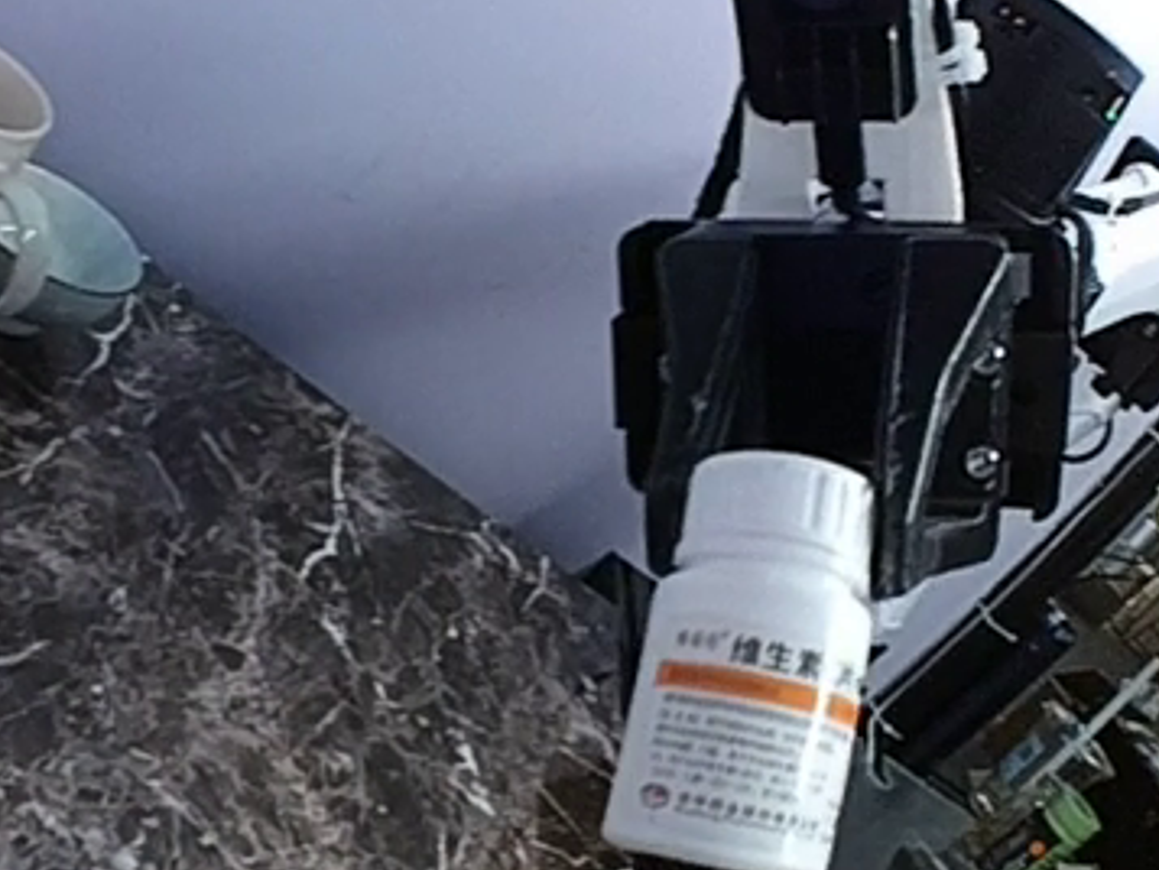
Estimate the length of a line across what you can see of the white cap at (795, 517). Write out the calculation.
Actual size ≈ 2.6 cm
Edges: (688, 500), (867, 529)
Apparent size = √((867 − 688)² + (529 − 500)²) = 181 px
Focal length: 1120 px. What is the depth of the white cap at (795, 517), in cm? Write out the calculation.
Depth = focal length × actual size / apparent size = 1120 × 2.6 / 181 = 16.1 cm
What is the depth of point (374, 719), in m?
0.504
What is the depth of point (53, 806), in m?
0.342
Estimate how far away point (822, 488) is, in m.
0.149
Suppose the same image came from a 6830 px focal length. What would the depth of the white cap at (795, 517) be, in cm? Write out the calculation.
Depth = focal length × actual size / apparent size = 6830 × 2.6 / 181 = 98.1 cm
